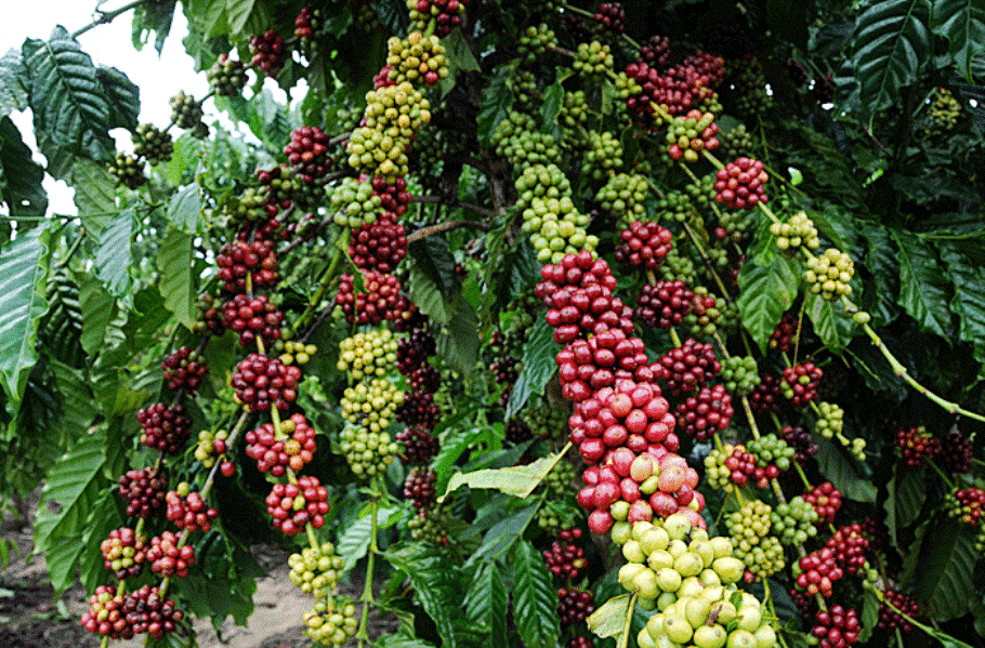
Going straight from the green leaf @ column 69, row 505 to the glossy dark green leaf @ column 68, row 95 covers 36cm.
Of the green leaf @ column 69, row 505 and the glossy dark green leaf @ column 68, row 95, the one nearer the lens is the glossy dark green leaf.
